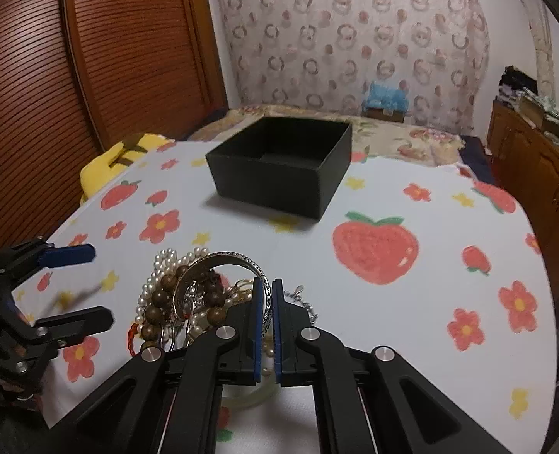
Q1. When you look at this photo, can you tell me which of the two, pixel 351,306 or pixel 133,116, is positioned farther away from the camera that took it?
A1. Of pixel 351,306 and pixel 133,116, the one farther from the camera is pixel 133,116.

Q2. I want to know how far pixel 204,152 is from the camera.
A2. Pixel 204,152 sits 15.1 inches from the camera.

Q3. Kindly provide the distance between pixel 351,306 and pixel 133,116.
A3. Pixel 351,306 and pixel 133,116 are 42.8 inches apart.

Q4. 87 inches — is pixel 164,109 closer than that to the camera?
A4. yes

Q5. Can you tell how far pixel 459,266 is from the camera?
A5. The camera's distance to pixel 459,266 comes out to 6.4 inches.

